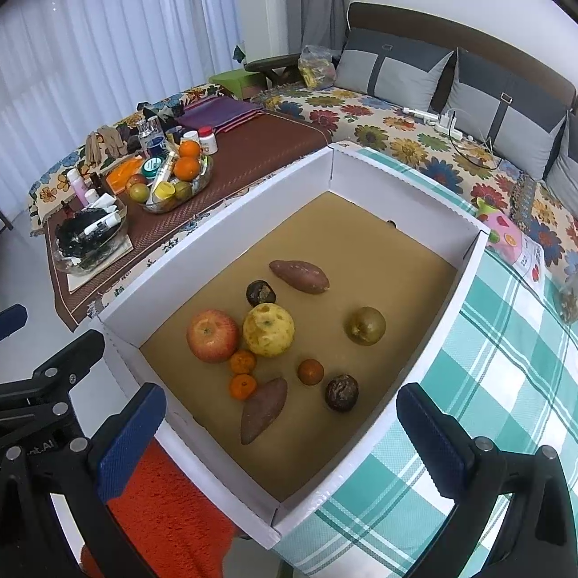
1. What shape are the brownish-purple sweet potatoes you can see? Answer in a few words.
Long with tapered ends
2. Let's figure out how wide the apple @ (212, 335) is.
0.064 meters
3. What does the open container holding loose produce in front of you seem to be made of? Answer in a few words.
Cardboard
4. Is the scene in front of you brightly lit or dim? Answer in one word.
Bright
